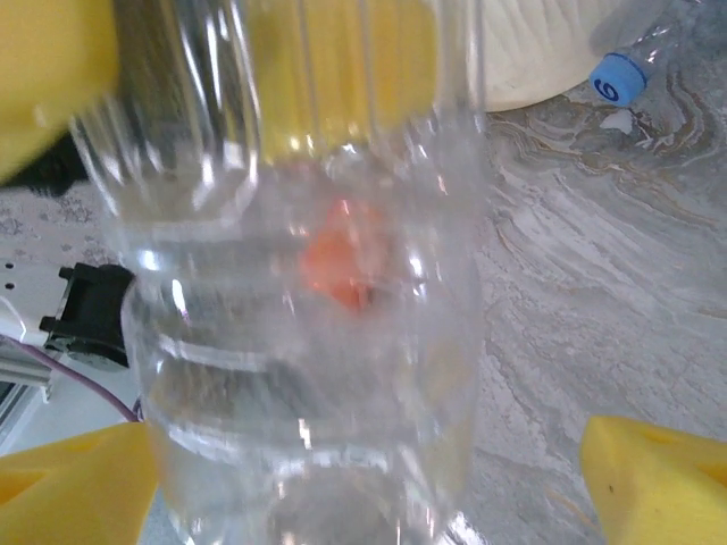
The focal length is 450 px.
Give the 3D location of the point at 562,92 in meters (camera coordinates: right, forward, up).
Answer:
(0.153, 0.340, 0.139)

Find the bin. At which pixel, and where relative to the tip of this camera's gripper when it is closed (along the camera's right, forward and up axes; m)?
[534,58], offset (0.118, 0.216, 0.186)

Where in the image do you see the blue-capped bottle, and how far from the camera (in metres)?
[621,77], 0.271 metres

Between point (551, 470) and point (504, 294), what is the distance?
11.2 centimetres

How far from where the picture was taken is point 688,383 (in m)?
0.23

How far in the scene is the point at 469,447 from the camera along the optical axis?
27.9 centimetres

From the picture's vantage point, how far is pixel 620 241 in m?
0.27

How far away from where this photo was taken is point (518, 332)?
11.37 inches

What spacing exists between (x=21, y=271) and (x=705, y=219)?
0.50 meters

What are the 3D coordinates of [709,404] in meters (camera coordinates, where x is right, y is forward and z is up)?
(0.171, 0.218, -0.065)

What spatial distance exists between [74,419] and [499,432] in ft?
1.90

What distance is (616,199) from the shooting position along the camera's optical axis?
0.933ft

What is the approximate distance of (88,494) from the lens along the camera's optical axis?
7.2 centimetres

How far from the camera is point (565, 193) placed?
0.31 meters

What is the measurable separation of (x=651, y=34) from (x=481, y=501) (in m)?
0.34

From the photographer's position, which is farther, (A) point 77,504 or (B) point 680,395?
(B) point 680,395

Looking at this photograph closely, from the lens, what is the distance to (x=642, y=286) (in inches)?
10.08

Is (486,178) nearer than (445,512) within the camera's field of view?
No

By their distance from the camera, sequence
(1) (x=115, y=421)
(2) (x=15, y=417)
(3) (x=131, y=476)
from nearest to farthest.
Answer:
(3) (x=131, y=476) < (1) (x=115, y=421) < (2) (x=15, y=417)

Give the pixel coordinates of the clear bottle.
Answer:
[308, 342]
